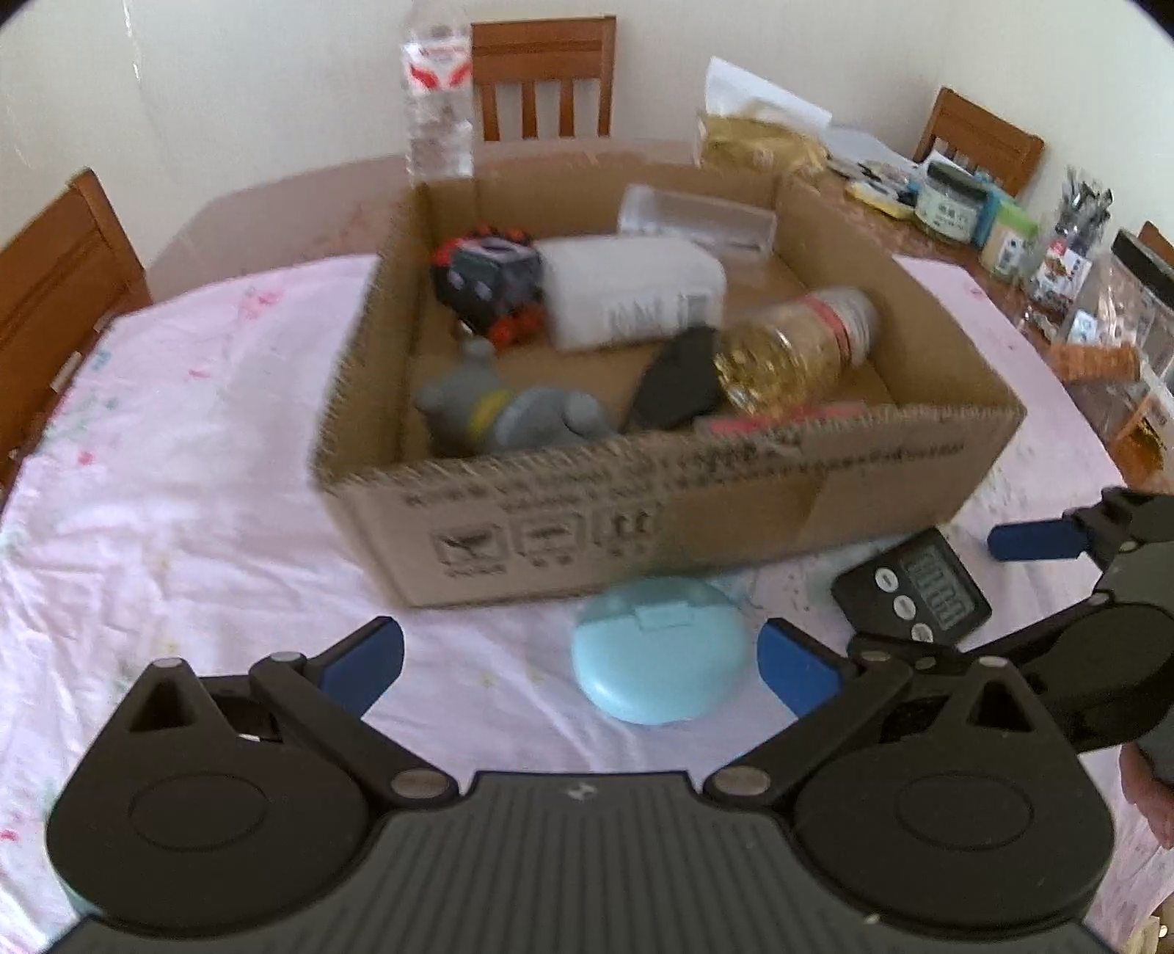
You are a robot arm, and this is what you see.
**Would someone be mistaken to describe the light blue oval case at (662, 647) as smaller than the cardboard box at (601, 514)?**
no

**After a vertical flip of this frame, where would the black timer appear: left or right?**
right

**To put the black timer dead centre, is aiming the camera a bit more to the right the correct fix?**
yes

